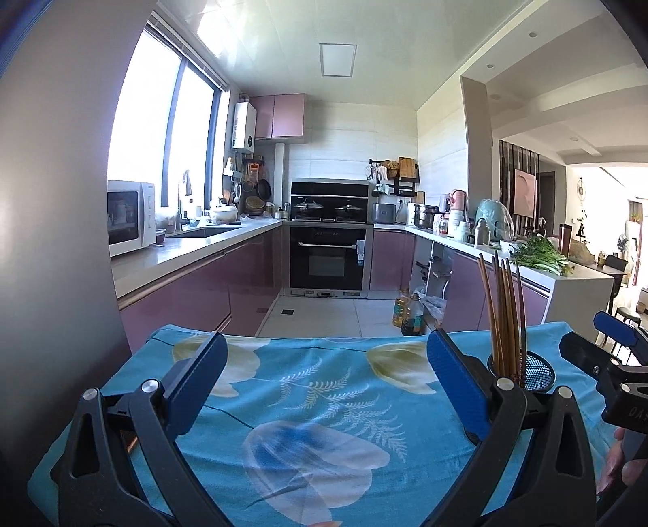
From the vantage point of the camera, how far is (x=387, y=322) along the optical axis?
2076 millimetres

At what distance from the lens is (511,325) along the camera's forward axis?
224 millimetres

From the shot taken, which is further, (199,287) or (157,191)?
(157,191)

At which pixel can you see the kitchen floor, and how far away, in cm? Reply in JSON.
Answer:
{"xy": [324, 316], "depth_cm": 216.7}

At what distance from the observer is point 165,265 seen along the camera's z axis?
62.2 cm

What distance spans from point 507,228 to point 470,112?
3.227 feet

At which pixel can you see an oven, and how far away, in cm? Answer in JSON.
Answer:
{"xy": [330, 259], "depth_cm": 251.3}

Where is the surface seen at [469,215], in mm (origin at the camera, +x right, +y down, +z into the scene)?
(1123, -366, 1712)

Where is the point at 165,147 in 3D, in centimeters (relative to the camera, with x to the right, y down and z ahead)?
(-113.3, -80.2, 134.9)

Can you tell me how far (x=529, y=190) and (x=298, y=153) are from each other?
3.43 metres

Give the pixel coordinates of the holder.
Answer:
(531,371)

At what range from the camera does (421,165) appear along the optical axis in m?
2.69

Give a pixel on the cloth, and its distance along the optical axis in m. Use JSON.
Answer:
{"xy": [307, 405], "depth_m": 0.271}

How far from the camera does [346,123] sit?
2.70m

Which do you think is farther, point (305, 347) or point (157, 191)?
point (157, 191)

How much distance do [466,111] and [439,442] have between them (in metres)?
2.19

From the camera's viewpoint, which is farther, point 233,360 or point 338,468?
point 233,360

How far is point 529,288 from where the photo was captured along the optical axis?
0.69 m

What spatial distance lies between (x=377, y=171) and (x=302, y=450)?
115.37 inches

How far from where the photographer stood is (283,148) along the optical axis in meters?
2.72

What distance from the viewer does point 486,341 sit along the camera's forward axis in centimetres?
38.7
